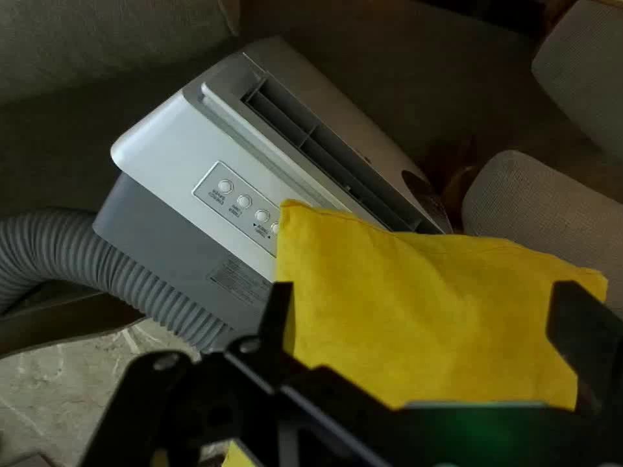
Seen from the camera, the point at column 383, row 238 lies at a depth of 46.1 cm.
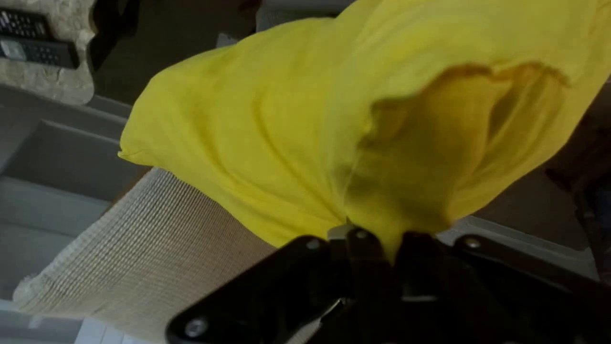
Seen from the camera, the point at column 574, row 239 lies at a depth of 211.0 cm.
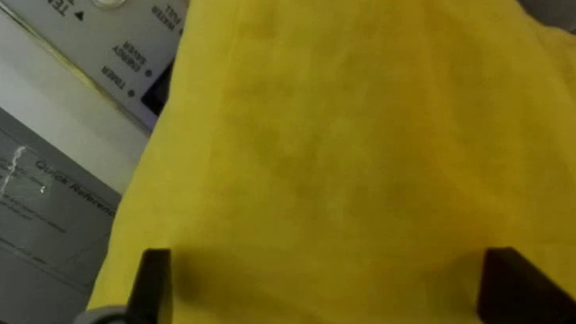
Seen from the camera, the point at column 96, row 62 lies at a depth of 18.4 cm.
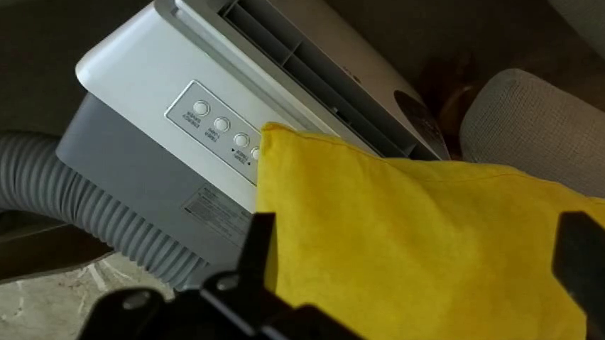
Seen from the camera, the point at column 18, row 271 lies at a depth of 98.0 cm.
